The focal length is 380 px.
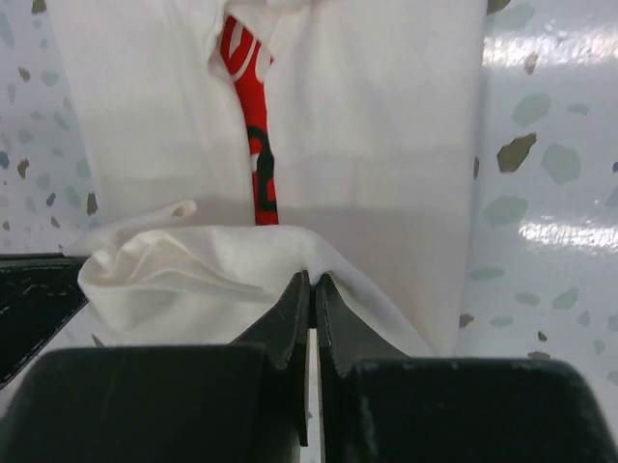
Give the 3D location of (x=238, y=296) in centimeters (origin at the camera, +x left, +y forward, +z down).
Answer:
(3.9, 19.0, 3.0)

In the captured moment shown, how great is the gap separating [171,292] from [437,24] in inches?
7.39

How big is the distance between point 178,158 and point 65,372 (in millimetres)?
221

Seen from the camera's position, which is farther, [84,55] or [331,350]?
[84,55]

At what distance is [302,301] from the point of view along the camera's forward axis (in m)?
0.111

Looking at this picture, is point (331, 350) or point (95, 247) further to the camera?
point (95, 247)

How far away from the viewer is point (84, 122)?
0.814ft

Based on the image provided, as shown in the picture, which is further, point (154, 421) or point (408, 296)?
point (408, 296)

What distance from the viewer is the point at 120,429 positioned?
1.17 inches

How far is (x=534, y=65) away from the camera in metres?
0.162

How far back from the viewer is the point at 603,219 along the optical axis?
172 millimetres

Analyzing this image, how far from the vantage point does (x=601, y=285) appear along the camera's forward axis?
0.182 m

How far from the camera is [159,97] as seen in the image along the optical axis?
224mm

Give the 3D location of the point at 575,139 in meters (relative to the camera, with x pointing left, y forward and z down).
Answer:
(-0.115, 0.166, -0.043)

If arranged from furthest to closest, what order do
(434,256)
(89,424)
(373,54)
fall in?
1. (434,256)
2. (373,54)
3. (89,424)

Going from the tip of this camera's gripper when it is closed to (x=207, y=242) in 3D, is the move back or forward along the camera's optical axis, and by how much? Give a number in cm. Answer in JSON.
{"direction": "forward", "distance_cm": 3.9}

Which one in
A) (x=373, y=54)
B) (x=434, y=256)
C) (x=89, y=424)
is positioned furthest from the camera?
(x=434, y=256)

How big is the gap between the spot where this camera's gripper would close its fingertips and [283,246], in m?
0.020

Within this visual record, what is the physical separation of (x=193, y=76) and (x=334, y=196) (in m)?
0.104

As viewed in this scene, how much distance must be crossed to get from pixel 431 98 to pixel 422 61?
1.7 cm

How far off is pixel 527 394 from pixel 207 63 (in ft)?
0.709

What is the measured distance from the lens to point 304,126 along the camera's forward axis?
199 millimetres

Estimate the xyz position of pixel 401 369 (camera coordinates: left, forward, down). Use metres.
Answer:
(-0.007, 0.033, 0.011)

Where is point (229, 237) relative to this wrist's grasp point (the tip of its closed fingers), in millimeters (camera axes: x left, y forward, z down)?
(39, 28, -18)

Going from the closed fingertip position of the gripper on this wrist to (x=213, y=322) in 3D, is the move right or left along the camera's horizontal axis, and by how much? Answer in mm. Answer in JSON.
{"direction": "left", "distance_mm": 56}

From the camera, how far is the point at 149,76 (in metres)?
0.222

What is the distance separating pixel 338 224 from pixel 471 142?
78 millimetres
